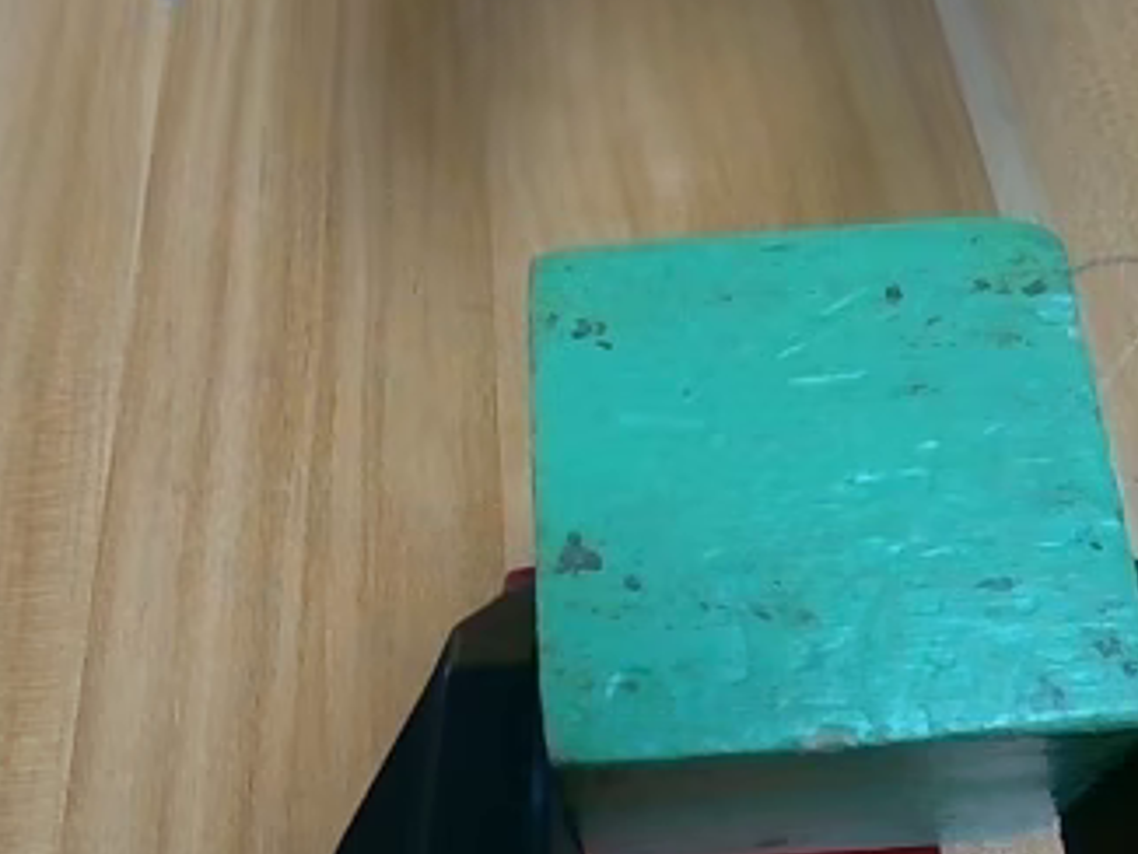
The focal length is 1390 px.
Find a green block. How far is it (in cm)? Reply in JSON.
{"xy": [842, 596], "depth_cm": 8.9}
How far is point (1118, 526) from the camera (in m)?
0.090
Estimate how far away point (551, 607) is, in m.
0.089
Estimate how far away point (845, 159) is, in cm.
22.4
